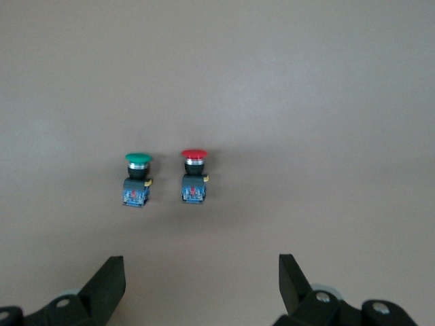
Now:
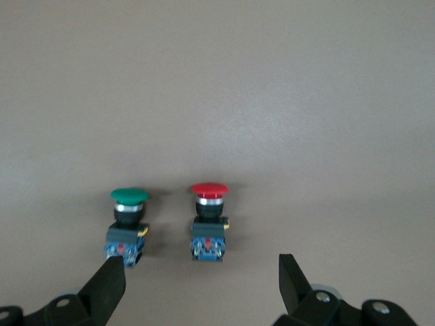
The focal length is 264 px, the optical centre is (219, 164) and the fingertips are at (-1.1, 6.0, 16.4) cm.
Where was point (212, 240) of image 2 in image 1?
[195, 189]
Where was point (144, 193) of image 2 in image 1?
[148, 156]
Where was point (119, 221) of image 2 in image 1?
[132, 176]
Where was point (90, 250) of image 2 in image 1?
[112, 197]
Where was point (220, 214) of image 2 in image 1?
[202, 172]
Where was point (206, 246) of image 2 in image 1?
[191, 193]
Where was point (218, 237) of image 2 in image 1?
[200, 187]
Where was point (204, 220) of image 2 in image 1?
[190, 175]
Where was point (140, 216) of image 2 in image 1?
[146, 173]
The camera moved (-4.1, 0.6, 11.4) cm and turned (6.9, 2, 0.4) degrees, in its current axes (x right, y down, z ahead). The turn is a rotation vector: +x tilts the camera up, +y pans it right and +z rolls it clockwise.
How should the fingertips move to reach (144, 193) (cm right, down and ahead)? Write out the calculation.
Match in image 1: (148, 156)
Lens distortion: small
Corrected for the turn = (148, 156) rotated by (-6.9, -2, -0.4) degrees = (138, 188)
Shift in x = 138 - 144 = -6 px, too small to triangulate
Depth ~ 29.0 cm
Right of the camera = (x - centre x) * depth / focal length = (144 - 219) * 29.0 / 264 = -8.2 cm
Down from the camera = (y - centre y) * depth / focal length = (193 - 164) * 29.0 / 264 = 3.2 cm
From the fingertips = (right, down, depth) - fingertips = (-8.2, 3.2, 29.0) - (-1.1, 6.0, 16.4) = (-7.1, -2.8, 12.6) cm
Would the fingertips close on that exact spot? no
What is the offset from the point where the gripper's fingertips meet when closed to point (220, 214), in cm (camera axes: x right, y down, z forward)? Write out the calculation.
Match in image 1: (202, 172)
Lens distortion: small
Corrected for the turn = (202, 172) rotated by (-6.9, -2, -0.4) degrees = (193, 204)
Shift in x = 193 - 220 = -27 px
Pixels from centre = 193 - 219 = -26 px
Depth = (focal length * move right - pixels from centre * move ahead) / shift = (264 * (-4.1) - (-26) * 11.4) / (-27) = (-1082.4 - (-296.4)) / (-27) = -786 / (-27) = 29.1 cm
Right of the camera = (x - centre x) * depth / focal length = (220 - 219) * 29.1 / 264 = 0.1 cm
Down from the camera = (y - centre y) * depth / focal length = (214 - 164) * 29.1 / 264 = 5.5 cm
From the fingertips = (right, down, depth) - fingertips = (0.1, 5.5, 29.1) - (-1.1, 6.0, 16.4) = (1.2, -0.5, 12.7) cm
Would the fingertips close on that exact spot? no
